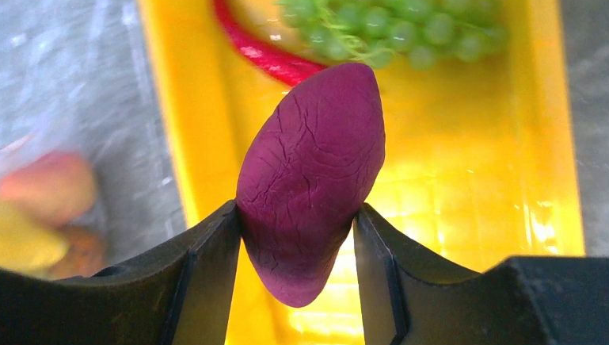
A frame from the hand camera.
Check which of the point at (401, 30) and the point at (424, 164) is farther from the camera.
point at (424, 164)

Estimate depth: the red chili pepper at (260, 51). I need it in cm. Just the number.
25.1

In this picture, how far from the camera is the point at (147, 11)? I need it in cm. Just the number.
24.4

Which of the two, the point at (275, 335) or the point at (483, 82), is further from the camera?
point at (275, 335)

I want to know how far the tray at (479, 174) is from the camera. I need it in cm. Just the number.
23.4

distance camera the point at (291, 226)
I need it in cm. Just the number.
12.6

